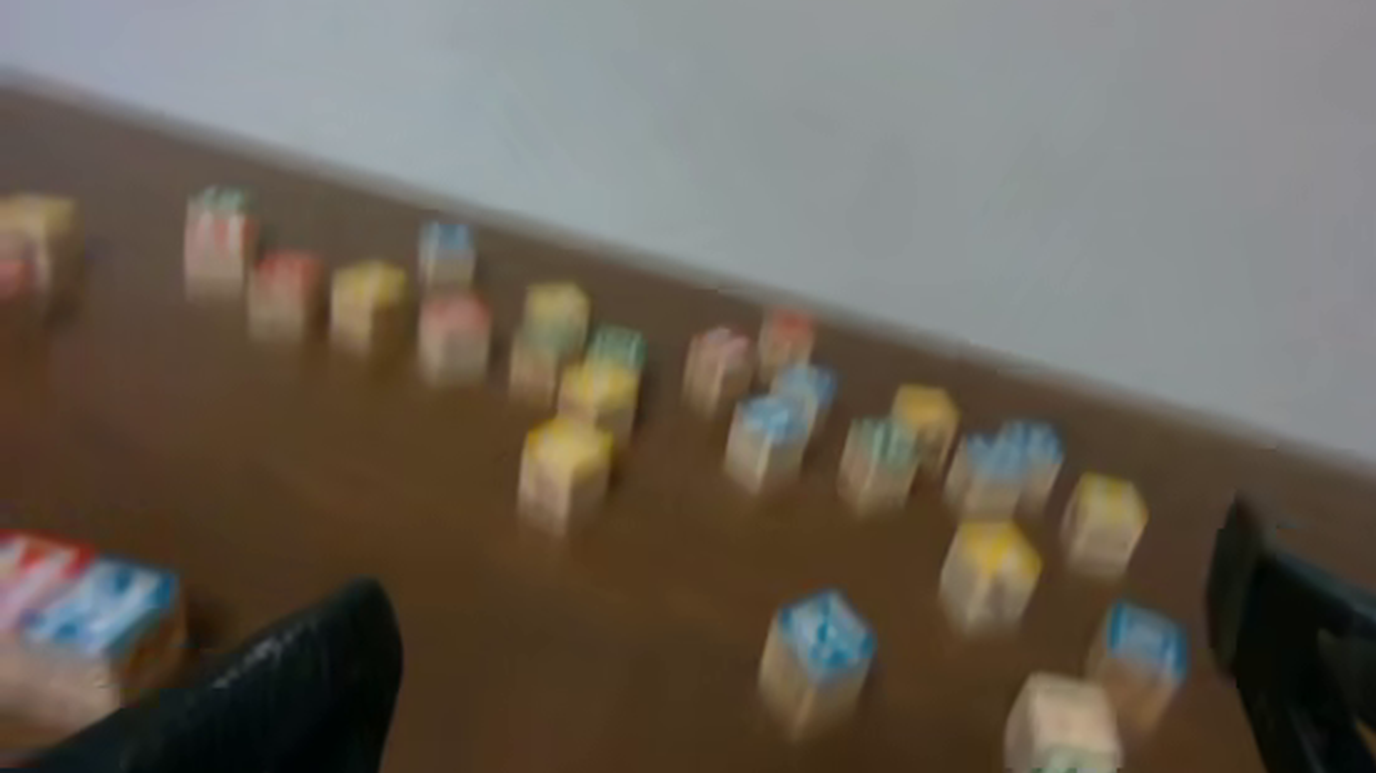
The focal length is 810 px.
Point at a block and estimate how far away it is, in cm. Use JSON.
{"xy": [816, 659], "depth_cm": 28.8}
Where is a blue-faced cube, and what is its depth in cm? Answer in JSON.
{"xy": [1137, 662], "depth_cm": 32.5}
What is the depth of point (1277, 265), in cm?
55.5
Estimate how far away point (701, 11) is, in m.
0.570
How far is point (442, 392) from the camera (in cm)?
43.2
